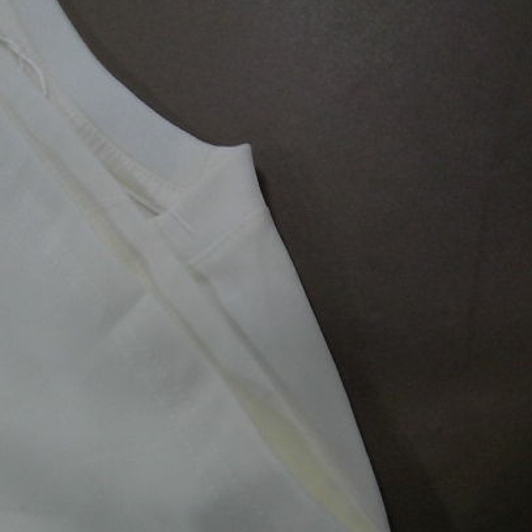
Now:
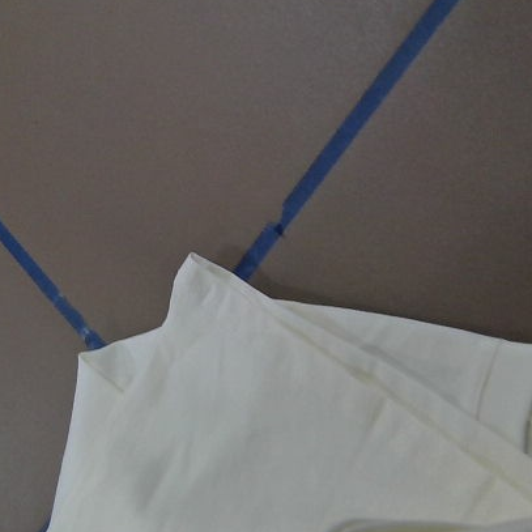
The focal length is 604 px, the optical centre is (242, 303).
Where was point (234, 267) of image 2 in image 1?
out of view
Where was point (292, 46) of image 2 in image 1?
out of view
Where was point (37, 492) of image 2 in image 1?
out of view
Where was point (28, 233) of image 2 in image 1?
out of view
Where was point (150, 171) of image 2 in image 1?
out of view
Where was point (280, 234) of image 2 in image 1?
out of view
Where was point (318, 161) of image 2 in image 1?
out of view
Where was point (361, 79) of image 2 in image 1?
out of view
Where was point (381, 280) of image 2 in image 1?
out of view
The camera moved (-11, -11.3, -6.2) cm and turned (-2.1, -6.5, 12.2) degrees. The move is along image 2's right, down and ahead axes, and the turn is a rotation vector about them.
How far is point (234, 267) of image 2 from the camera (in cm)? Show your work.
In image 1: out of view, so can't triangulate
Depth by eye ≈ 32.5 cm
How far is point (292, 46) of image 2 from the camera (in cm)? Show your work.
In image 1: out of view, so can't triangulate
Depth by eye ≈ 31.4 cm
